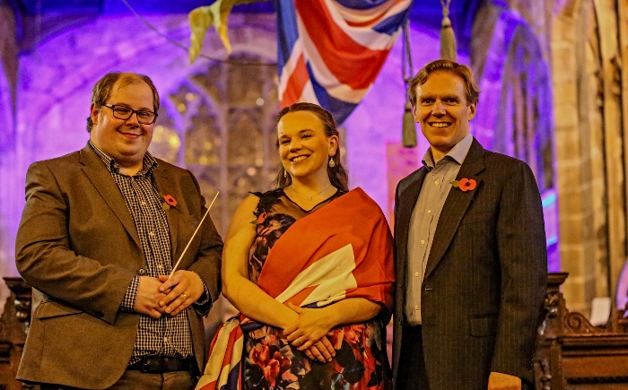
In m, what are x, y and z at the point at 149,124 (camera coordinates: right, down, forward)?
(-0.54, -0.23, 2.85)

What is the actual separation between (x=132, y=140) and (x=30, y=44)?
7.17m

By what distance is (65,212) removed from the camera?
2.70 m

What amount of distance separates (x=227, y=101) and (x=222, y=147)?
536 mm

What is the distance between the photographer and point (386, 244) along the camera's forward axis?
2.80 m

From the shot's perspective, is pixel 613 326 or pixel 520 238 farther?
pixel 613 326

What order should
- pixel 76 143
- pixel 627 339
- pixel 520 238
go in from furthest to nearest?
pixel 76 143, pixel 627 339, pixel 520 238

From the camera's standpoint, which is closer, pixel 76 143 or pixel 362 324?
pixel 362 324

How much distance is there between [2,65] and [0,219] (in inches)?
61.8

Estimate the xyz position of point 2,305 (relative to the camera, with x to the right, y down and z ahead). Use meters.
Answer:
(-2.95, 1.04, 8.17)

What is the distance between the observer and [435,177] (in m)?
2.80

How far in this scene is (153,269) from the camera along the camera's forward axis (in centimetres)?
272

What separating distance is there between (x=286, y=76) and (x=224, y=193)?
3872 millimetres

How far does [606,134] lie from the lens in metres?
6.34

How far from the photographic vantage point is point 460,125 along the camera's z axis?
9.01 feet

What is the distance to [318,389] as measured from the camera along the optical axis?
2.59 metres

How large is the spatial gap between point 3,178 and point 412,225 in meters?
7.08

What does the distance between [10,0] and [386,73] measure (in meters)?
4.08

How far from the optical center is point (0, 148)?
8.85m

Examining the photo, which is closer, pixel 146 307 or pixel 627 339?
pixel 146 307

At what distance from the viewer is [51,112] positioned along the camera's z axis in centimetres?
949

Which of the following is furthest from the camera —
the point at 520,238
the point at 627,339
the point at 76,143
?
the point at 76,143

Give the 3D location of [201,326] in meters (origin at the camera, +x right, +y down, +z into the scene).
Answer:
(-0.37, 0.43, 2.82)
